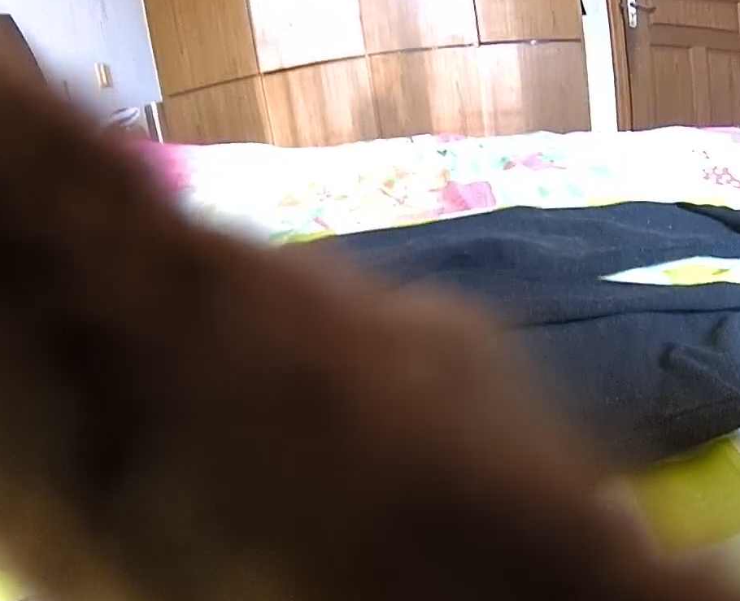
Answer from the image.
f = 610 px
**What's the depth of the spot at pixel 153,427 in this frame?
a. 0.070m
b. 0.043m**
a. 0.070m

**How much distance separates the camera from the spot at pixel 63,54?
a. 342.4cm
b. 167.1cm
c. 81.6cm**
b. 167.1cm

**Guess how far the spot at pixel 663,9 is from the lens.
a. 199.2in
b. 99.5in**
b. 99.5in

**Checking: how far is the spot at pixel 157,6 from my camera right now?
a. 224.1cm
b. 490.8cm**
a. 224.1cm

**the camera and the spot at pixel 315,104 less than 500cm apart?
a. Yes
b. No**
a. Yes

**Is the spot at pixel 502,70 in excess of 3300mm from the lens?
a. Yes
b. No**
b. No

